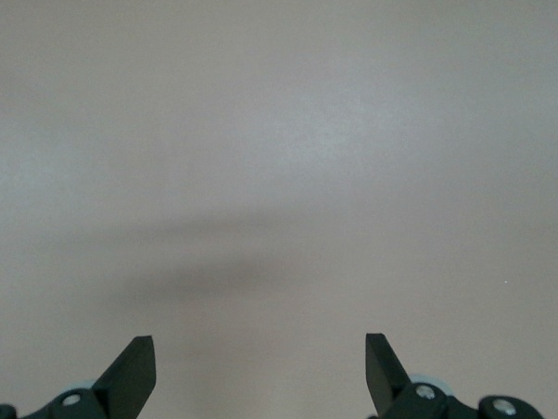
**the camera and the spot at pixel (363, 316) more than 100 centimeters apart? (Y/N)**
N.

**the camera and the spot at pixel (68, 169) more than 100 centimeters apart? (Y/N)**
N.

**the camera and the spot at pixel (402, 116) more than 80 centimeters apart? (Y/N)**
N.

